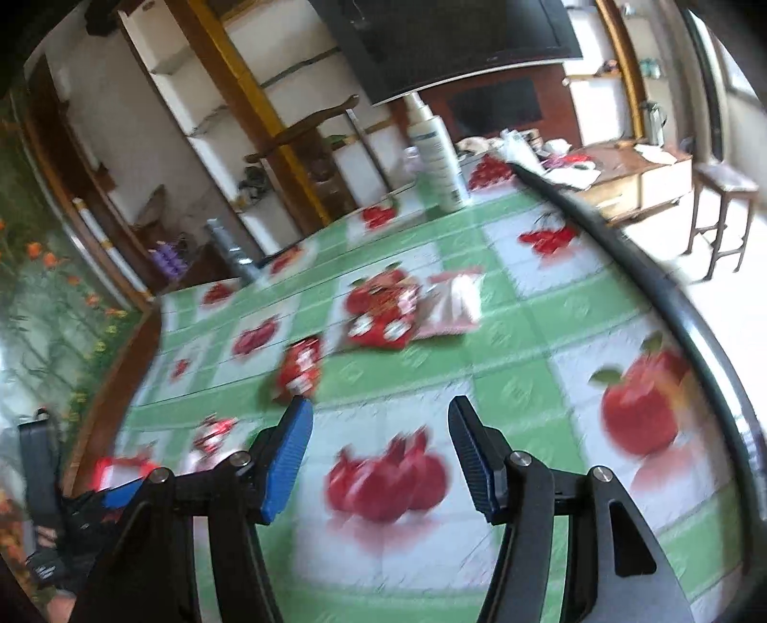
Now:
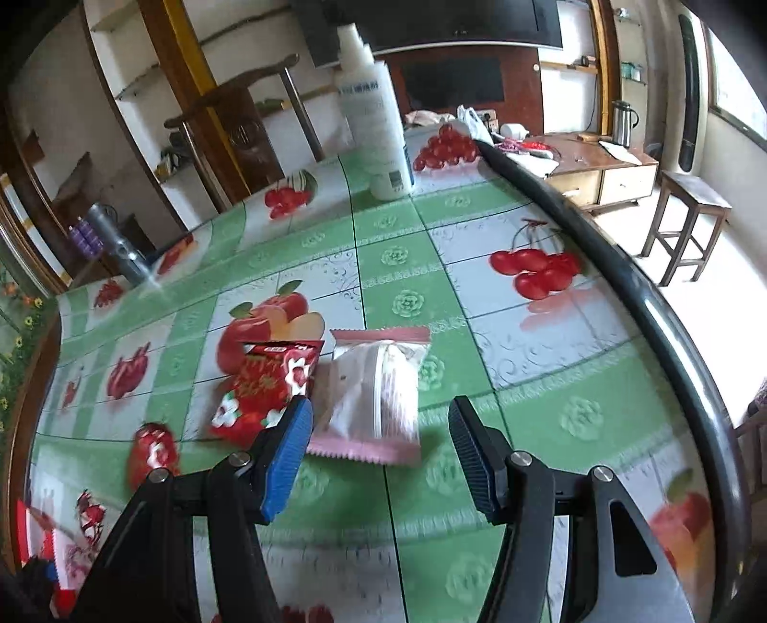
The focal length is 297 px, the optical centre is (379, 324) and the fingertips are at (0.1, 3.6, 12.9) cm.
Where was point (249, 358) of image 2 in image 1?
[374, 297]
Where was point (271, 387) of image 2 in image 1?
[393, 307]
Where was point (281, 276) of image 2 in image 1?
[385, 261]
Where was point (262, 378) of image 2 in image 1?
[386, 303]
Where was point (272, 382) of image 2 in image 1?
[393, 304]
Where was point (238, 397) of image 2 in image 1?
[370, 315]
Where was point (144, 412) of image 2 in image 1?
[281, 352]
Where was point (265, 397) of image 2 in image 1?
[389, 313]
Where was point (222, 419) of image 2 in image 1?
[356, 331]
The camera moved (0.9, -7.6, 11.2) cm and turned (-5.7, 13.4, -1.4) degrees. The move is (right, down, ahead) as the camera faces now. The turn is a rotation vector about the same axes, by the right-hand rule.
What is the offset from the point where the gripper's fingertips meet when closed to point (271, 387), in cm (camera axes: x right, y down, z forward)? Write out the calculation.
Match in image 1: (393, 307)
Lens distortion: small
Without the rotation = (393, 307) rotated by (5.7, -13.4, 1.4) degrees = (323, 276)
Parallax in y = 276 - 387 = -111 px
Pixels from centre = 276 - 324 = -48 px
Depth = (focal length * move down - pixels from centre * move ahead) / parallax = (297 * (-7.6) - (-48) * 11.2) / (-111) = (-2257.2 - (-537.6)) / (-111) = -1719.6 / (-111) = 15.5 cm
Right of the camera ~ -6.1 cm
Down from the camera ~ 3.5 cm
Offset = (right, down, depth) - fingertips = (-6.1, 3.5, 15.5) - (0.1, 3.6, 12.9) = (-6.2, -0.1, 2.6) cm
Between the fingers? no
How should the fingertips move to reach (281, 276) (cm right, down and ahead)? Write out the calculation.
Match in image 1: (385, 261)
Lens distortion: small
Without the rotation = (385, 261) rotated by (5.7, -13.4, 1.4) degrees = (316, 227)
Parallax in y = 227 - 276 = -49 px
Pixels from centre = 227 - 324 = -97 px
Depth = (focal length * move down - pixels from centre * move ahead) / parallax = (297 * (-7.6) - (-97) * 11.2) / (-49) = (-2257.2 - (-1086.4)) / (-49) = -1170.8 / (-49) = 23.9 cm
Right of the camera ~ -8.3 cm
Down from the camera ~ -4.1 cm
Offset = (right, down, depth) - fingertips = (-8.3, -4.1, 23.9) - (0.1, 3.6, 12.9) = (-8.4, -7.7, 11.0) cm
Between the fingers? no
